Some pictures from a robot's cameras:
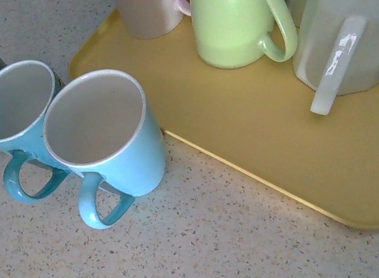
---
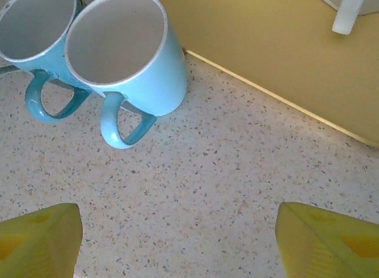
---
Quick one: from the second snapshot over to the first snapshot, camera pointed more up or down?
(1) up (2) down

1

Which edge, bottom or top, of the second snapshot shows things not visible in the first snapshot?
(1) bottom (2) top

1

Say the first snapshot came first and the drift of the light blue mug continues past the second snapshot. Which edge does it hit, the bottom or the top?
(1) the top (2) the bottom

1

